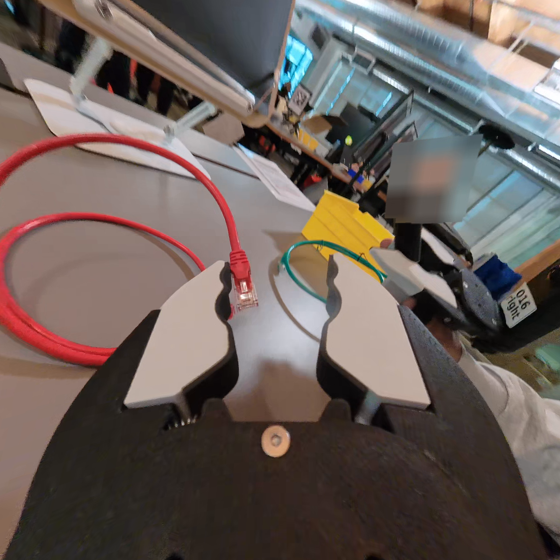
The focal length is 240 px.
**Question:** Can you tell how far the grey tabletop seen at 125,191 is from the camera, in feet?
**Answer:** 0.9

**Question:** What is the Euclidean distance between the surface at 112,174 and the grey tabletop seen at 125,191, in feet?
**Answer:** 0.1

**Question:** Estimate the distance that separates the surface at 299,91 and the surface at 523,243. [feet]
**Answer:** 17.1

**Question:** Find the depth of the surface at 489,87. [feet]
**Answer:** 12.4

